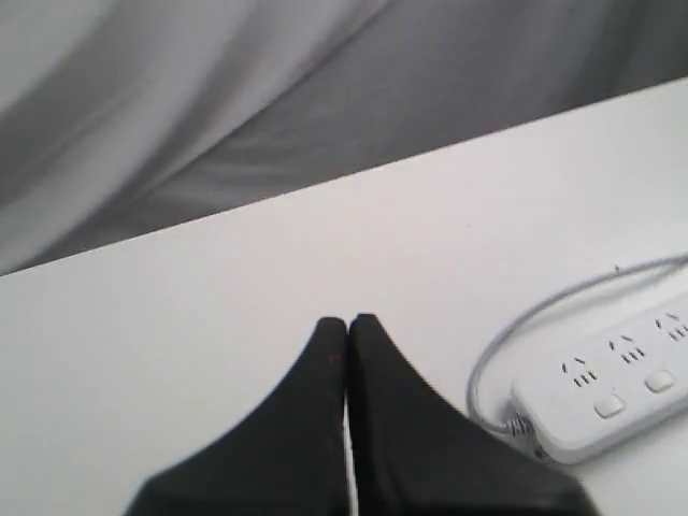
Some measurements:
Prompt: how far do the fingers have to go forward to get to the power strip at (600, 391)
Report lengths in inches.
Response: 8.5 in

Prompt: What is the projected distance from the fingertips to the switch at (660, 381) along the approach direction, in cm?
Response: 21.4 cm

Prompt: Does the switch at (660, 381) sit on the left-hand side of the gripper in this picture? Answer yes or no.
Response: no

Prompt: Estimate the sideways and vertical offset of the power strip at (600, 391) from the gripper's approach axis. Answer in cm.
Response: 18.2 cm to the right and 16.6 cm down

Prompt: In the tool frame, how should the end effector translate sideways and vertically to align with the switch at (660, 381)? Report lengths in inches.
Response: 8.7 in to the right and 6.1 in down

